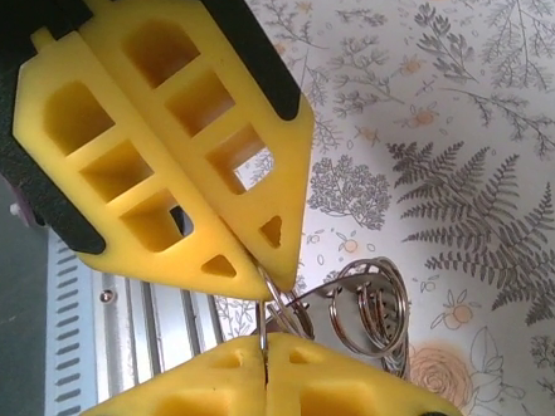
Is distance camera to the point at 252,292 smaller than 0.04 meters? Nope.
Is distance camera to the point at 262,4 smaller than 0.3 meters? Nope.
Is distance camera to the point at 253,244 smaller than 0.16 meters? Yep.
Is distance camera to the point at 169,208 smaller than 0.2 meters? Yep.
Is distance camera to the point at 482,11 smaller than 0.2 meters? Nope.
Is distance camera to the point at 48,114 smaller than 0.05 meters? Nope.
